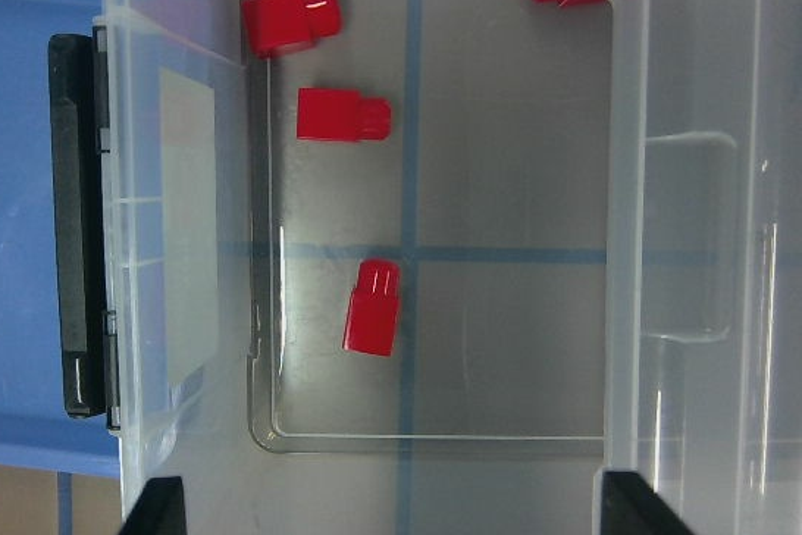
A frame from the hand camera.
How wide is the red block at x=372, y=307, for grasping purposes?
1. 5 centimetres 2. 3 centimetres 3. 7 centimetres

2.

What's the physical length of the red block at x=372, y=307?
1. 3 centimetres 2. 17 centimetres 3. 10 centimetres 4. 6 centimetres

4.

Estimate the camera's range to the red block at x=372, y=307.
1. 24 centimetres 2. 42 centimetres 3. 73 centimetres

2.

